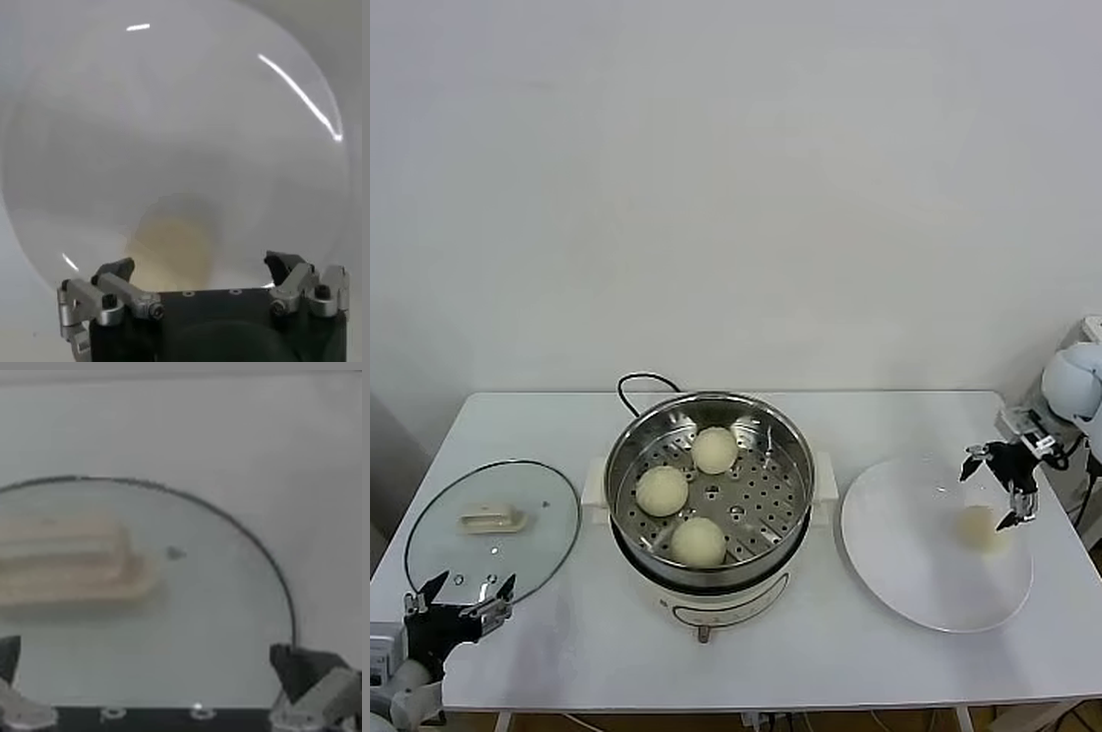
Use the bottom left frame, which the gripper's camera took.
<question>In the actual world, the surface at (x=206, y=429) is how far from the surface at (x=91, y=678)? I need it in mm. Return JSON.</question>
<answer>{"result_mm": 285}</answer>
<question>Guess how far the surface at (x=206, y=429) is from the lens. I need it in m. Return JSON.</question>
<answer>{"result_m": 0.555}</answer>
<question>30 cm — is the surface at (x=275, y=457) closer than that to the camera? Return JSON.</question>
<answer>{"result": false}</answer>
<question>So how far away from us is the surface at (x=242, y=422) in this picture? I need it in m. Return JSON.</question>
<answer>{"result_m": 0.567}</answer>
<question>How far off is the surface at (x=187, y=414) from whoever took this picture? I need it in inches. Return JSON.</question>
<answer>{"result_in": 22.7}</answer>
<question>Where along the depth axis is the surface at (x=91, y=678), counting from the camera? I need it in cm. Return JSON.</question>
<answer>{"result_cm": 34.4}</answer>
